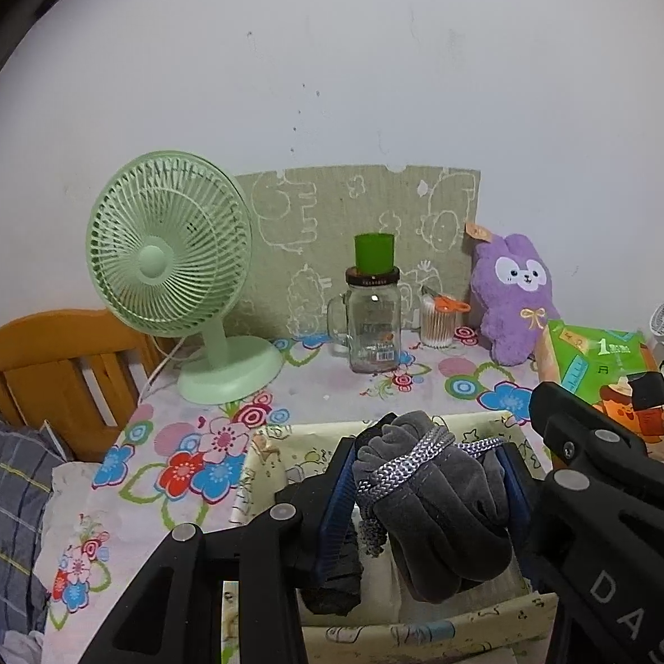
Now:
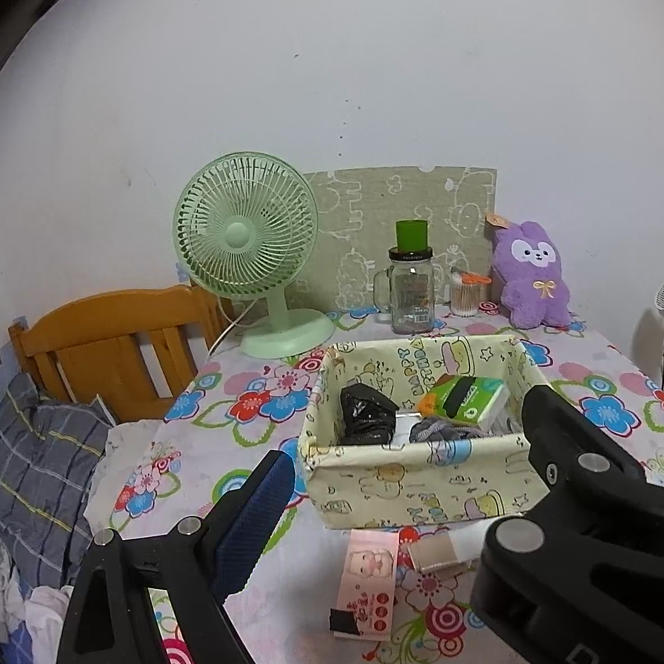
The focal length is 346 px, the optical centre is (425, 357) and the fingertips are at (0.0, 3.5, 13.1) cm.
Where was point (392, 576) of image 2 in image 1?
out of view
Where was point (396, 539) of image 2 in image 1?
out of view
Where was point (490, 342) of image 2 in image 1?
[475, 422]
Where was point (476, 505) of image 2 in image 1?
[457, 652]
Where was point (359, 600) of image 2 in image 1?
out of view
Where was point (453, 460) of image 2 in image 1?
[428, 636]
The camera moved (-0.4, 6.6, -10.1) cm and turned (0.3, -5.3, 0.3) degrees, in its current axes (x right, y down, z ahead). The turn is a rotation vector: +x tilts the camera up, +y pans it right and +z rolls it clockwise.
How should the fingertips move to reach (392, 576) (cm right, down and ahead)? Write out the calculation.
Same point in image 1: out of view, so can't triangulate
Estimated depth ≈ 21.7 cm
Right of the camera ≈ -2.5 cm
Down from the camera ≈ 16.1 cm
Offset = (right, down, depth) - fingertips = (-2.5, 16.1, 21.7) - (0.0, 3.5, 13.1) = (-2.5, 12.6, 8.6) cm
Between the fingers? no
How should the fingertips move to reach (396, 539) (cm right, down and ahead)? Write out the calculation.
Same point in image 1: out of view, so can't triangulate
Estimated depth ≈ 24.8 cm
Right of the camera ≈ -2.3 cm
Down from the camera ≈ 14.5 cm
Offset = (right, down, depth) - fingertips = (-2.3, 14.5, 24.8) - (0.0, 3.5, 13.1) = (-2.3, 11.0, 11.7) cm
Between the fingers? no
